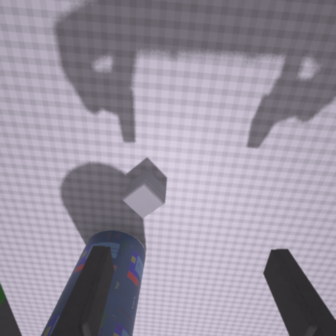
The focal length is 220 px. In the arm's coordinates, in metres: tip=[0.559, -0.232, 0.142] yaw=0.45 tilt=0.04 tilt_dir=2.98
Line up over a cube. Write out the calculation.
Cube: at (144, 194)
Where the gripper would land: (185, 179)
Error right in the picture ≈ -0.027 m
Error up in the picture ≈ 0.000 m
Picture right, in the arm's axes = (cos(yaw), sin(yaw)) = (cos(0.45), sin(0.45)) = (0.900, 0.435)
Picture up, in the arm's axes = (-sin(yaw), cos(yaw)) = (-0.435, 0.900)
Move = error right · picture right + error up · picture up = -0.027 · (0.900, 0.435) + 0.000 · (-0.435, 0.900) = (-0.024, -0.012) m
Goal = tip + move = (0.559, -0.232) + (-0.024, -0.012) = (0.535, -0.244) m
Distance to move = √((-0.024)² + (-0.012)²) = 0.027 m
Lined up before the move (within 0.02 m)? 0.027 ≥ 0.02, so no
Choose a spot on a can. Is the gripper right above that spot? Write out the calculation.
Can: at (120, 286)
Where the gripper would land: (185, 179)
Error right in the picture ≈ -0.040 m
Error up in the picture ≈ -0.054 m
Picture right, in the arm's axes = (cos(yaw), sin(yaw)) = (cos(0.45), sin(0.45)) = (0.900, 0.435)
Picture up, in the arm's axes = (-sin(yaw), cos(yaw)) = (-0.435, 0.900)
Move = error right · picture right + error up · picture up = -0.040 · (0.900, 0.435) + (-0.054) · (-0.435, 0.900) = (-0.013, -0.066) m
Goal = tip + move = (0.559, -0.232) + (-0.013, -0.066) = (0.546, -0.298) m
Distance to move = √((-0.013)² + (-0.066)²) = 0.067 m
Lined up (within 0.02 m)? 0.067 ≥ 0.02, so no
